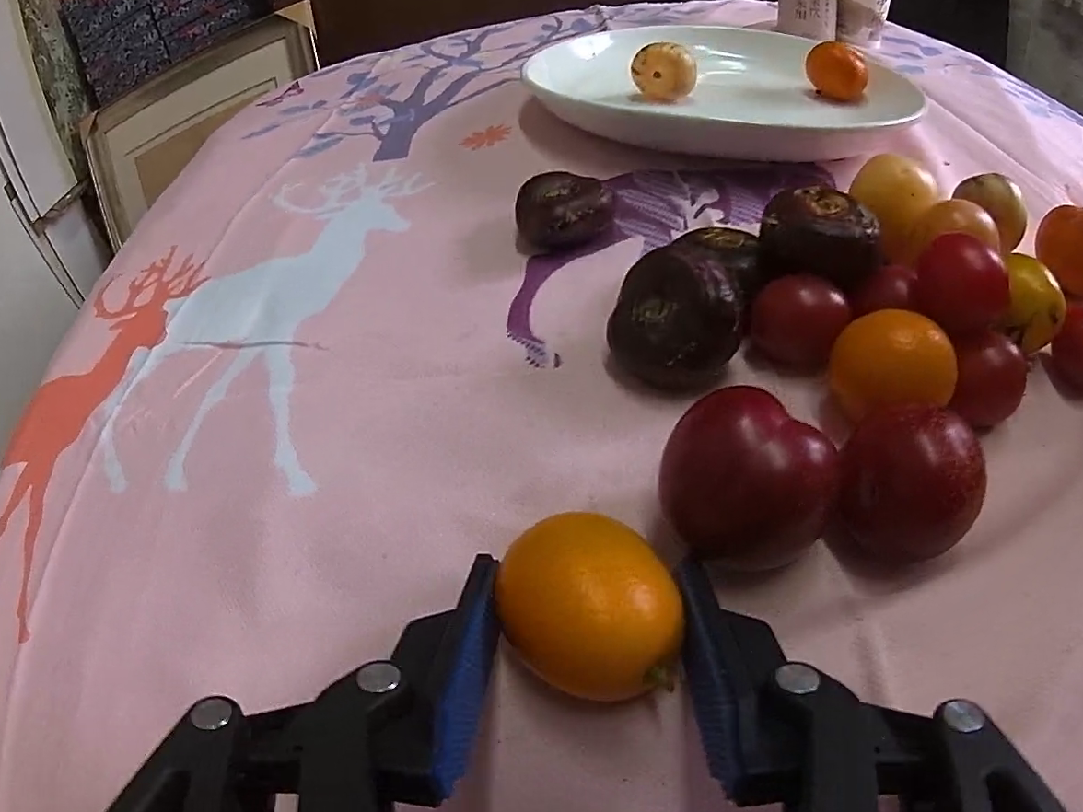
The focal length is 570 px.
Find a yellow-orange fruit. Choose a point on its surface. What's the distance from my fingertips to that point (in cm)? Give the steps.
Where the fingertips would meet: pixel (584, 580), depth ~ 13.1 cm
Yellow-orange fruit: pixel (590, 609), depth ~ 9.8 cm
Ahead = object depth - fingertip depth = 9.8 - 13.1 = -3.3 cm
Right of the fingertips ~ 0.1 cm
Down from the fingertips ~ -0.3 cm
Total distance = sqrt(ahead**2 + right**2 + down**2) = sqrt((-3.3)**2 + 0.1**2 + (-0.3)**2) = 3.3 cm
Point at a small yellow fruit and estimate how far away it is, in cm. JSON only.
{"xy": [664, 71], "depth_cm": 28.1}
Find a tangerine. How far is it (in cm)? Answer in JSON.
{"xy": [836, 71], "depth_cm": 29.2}
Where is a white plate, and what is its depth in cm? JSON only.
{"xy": [724, 131], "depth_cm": 22.1}
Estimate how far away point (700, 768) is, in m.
0.098
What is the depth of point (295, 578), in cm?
13.2
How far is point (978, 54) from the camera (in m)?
1.025
